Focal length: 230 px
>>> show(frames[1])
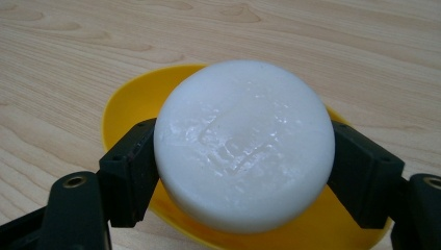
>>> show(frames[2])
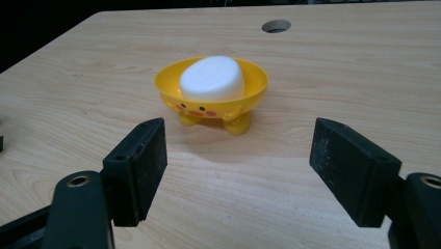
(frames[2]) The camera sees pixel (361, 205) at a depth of 3 inches.
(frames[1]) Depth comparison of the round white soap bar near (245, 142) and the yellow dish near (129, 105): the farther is the yellow dish.
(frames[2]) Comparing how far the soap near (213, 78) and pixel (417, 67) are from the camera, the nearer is the soap near (213, 78).
